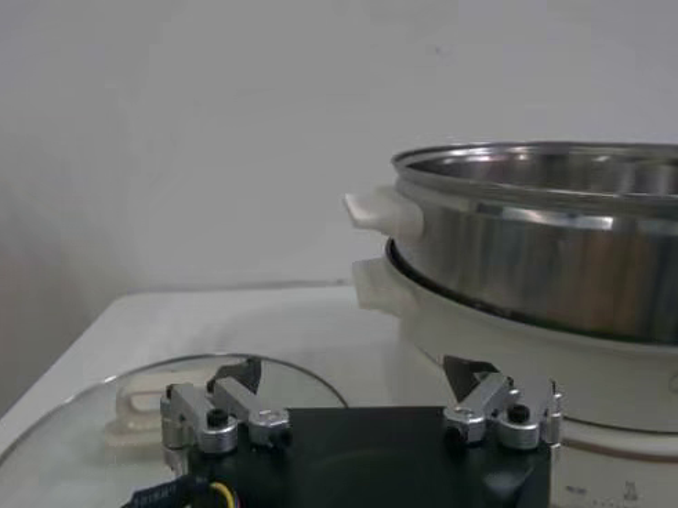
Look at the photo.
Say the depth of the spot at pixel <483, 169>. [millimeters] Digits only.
443

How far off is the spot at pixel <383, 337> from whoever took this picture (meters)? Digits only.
0.533

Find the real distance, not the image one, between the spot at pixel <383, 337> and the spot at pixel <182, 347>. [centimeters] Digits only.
23.2

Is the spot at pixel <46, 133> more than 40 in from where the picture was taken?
no

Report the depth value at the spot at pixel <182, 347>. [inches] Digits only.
20.3

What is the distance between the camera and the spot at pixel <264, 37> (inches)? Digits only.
22.7

